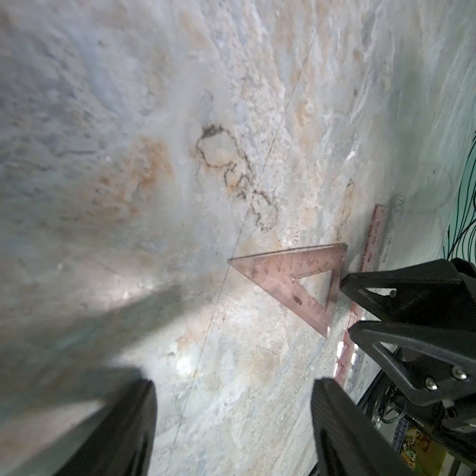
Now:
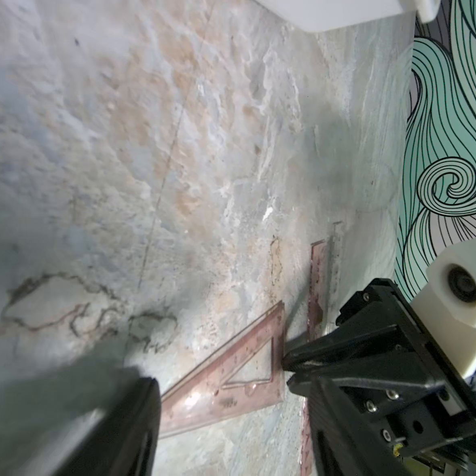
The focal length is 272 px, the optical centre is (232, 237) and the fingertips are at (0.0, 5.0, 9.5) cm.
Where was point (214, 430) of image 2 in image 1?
[280, 325]
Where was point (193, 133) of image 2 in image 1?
[318, 57]
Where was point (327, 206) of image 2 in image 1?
[394, 175]
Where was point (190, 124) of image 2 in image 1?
[318, 48]
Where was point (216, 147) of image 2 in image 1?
[329, 76]
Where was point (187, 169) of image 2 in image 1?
[309, 86]
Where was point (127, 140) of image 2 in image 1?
[281, 45]
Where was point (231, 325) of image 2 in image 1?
[308, 241]
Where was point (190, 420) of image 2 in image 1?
[272, 288]
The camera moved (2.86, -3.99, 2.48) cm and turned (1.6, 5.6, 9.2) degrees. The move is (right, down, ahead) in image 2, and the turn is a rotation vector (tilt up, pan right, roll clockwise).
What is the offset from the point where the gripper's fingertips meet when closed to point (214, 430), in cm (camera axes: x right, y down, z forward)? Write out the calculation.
Match in image 1: (280, 325)
Lens distortion: small
With the camera's turn undone = (280, 325) rotated by (-1.6, -5.6, -9.2) degrees = (267, 325)
Shift in y = 325 - 430 = -105 px
Pixels from centre = 325 - 237 = 88 px
Depth = (focal length × move down - pixels from centre × move ahead) / shift = (272 × (-3.99) - 88 × 2.48) / (-105) = (-1085.28 - 218.24) / (-105) = -1303.52 / (-105) = 12.4 cm
Right of the camera ≈ -0.8 cm
Down from the camera ≈ 8.2 cm
From the fingertips = (right, down, depth) - fingertips = (-0.8, 8.2, 12.4) - (0.0, 5.0, 9.5) = (-0.8, 3.2, 2.9) cm
Between the fingers? no
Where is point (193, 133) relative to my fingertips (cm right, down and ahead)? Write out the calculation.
Match in image 1: (318, 57)
Lens distortion: small, but non-square pixels can throw off triangulation
Estimated depth ≈ 10.1 cm
Right of the camera ≈ -1.4 cm
Down from the camera ≈ -3.6 cm
From the fingertips = (right, down, depth) - fingertips = (-1.4, -3.6, 10.1) - (0.0, 5.0, 9.5) = (-1.4, -8.6, 0.6) cm
Between the fingers? no
